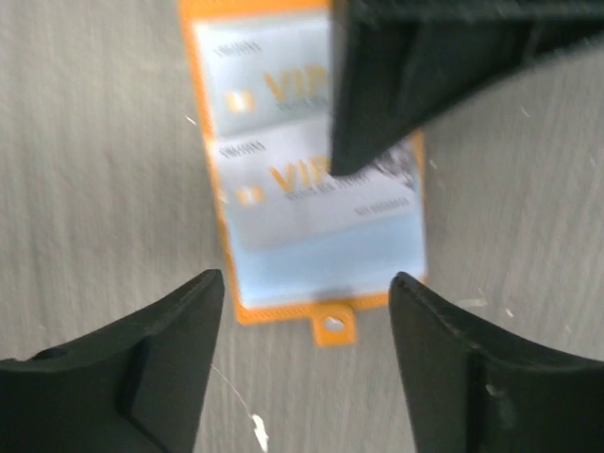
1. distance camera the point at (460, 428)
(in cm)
7.0 centimeters
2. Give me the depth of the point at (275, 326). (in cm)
22.6 centimeters
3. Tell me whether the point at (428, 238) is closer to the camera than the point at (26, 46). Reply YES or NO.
NO
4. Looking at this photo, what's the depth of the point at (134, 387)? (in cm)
7.0 centimeters
